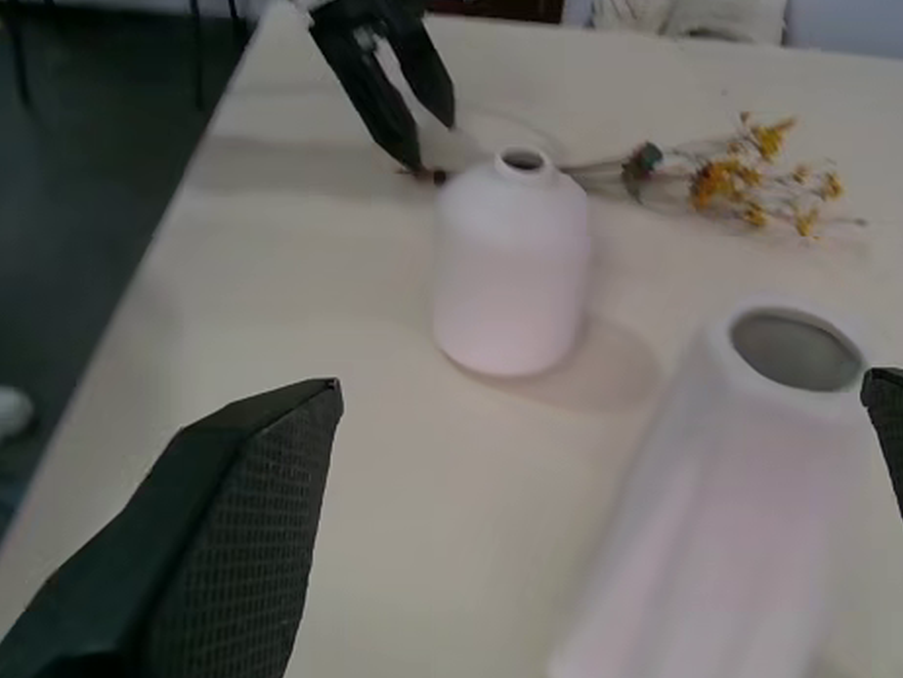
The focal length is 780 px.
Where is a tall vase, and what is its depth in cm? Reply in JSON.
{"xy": [683, 657], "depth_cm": 20.4}
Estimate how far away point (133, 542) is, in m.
0.062
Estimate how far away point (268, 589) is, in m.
0.077
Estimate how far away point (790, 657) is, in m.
0.200
